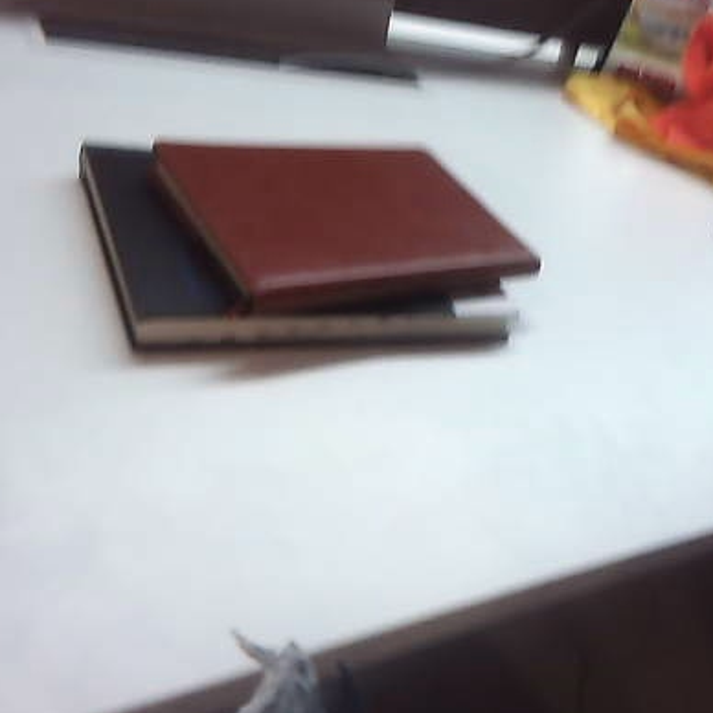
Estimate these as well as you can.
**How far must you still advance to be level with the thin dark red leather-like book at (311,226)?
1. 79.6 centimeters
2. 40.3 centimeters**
2

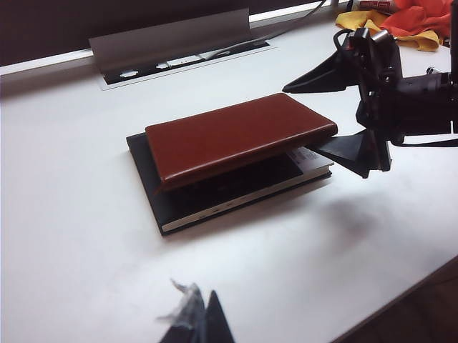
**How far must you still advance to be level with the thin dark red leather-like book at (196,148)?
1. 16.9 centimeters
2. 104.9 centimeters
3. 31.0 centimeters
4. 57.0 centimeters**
3

